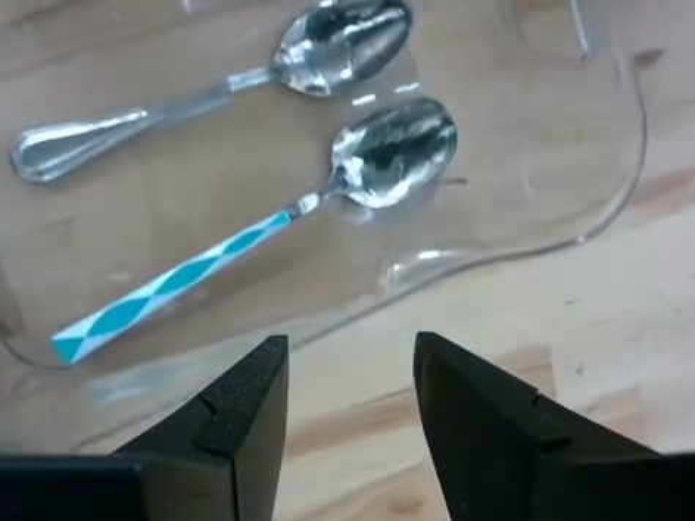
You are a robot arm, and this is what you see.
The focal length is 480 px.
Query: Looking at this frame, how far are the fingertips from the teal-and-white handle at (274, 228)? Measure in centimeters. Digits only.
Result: 11.2
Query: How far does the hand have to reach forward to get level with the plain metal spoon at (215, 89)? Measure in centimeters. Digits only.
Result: 13.2
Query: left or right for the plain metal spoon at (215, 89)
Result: left
